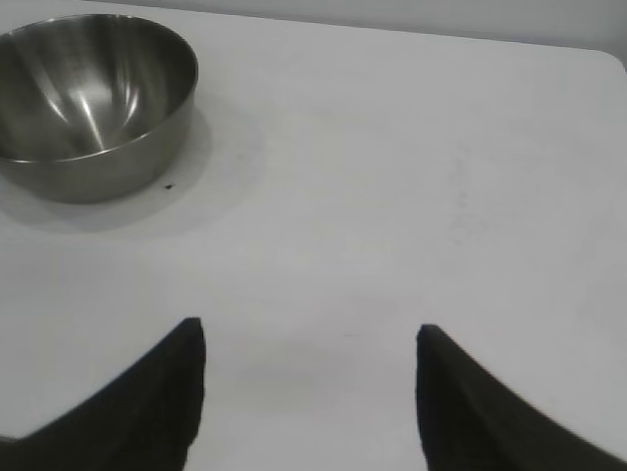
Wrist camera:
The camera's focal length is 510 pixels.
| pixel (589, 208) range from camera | 42.8 cm |
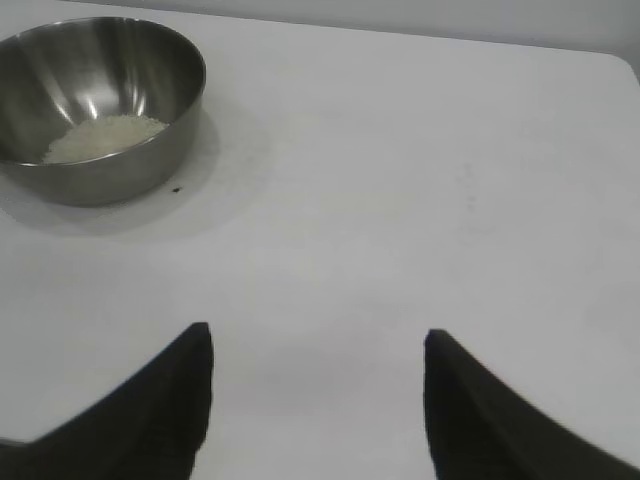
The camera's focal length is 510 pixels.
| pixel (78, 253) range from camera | 38.7 cm |
